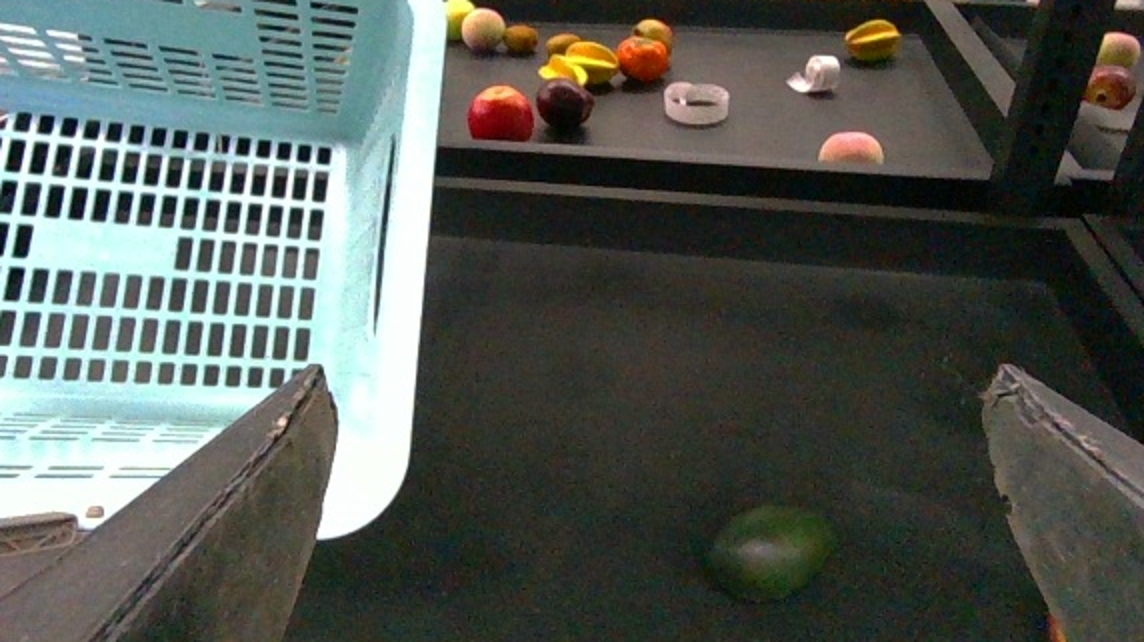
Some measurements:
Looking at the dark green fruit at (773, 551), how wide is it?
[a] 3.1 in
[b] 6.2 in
a
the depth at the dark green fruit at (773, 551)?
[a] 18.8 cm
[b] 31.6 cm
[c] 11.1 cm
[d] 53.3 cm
d
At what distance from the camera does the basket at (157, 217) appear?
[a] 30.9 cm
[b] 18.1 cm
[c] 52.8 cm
c
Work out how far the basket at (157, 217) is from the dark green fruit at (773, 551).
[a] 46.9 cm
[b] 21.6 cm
a
